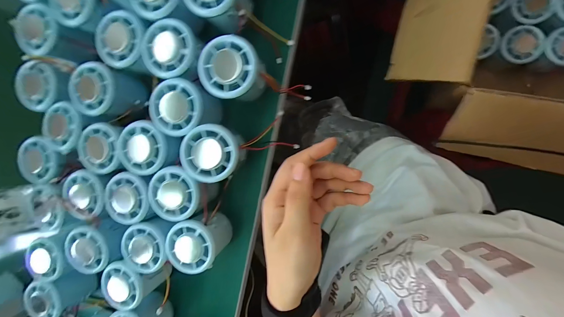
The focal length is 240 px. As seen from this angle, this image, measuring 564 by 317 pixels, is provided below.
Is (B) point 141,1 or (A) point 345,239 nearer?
(B) point 141,1

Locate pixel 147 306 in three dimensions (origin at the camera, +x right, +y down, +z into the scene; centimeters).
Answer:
(-15.8, 17.4, 28.7)

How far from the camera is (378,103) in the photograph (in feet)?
2.706

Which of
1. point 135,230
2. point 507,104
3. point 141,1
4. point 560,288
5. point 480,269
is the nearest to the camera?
point 560,288

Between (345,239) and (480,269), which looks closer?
(480,269)

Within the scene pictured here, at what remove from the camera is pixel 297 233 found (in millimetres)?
192

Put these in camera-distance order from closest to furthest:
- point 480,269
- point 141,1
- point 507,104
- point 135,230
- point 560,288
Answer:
point 560,288 → point 480,269 → point 141,1 → point 135,230 → point 507,104

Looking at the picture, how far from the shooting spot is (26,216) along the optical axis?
0.299 m

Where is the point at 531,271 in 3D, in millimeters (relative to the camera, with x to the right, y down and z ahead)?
(176, 80, 172)

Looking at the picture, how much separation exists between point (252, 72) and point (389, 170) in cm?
25.3

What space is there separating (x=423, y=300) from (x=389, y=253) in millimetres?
64

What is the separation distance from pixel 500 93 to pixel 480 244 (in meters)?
0.203

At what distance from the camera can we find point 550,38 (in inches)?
14.67

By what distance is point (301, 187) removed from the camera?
0.192 m

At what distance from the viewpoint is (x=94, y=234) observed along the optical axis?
0.279m

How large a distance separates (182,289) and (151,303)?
4.1 cm

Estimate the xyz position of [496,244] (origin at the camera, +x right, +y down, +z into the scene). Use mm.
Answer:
(187, 75, 213)

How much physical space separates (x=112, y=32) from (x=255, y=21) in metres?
0.151

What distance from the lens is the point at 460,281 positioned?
18.6 centimetres

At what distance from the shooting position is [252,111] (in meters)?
0.293

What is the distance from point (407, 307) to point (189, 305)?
264 millimetres

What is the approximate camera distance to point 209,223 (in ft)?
0.883

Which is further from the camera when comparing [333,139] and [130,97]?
[130,97]
